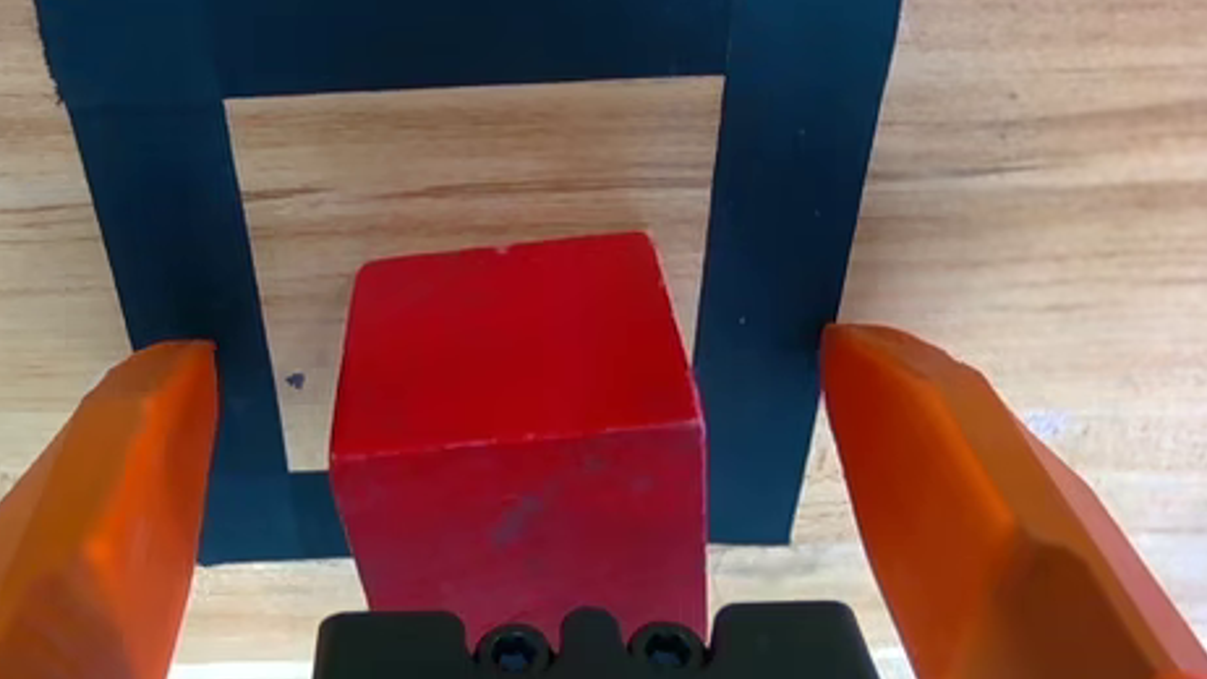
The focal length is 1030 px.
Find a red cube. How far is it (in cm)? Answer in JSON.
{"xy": [518, 426], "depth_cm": 11.0}
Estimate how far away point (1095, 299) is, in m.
0.144
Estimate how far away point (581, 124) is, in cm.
13.0
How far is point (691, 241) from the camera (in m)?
0.139
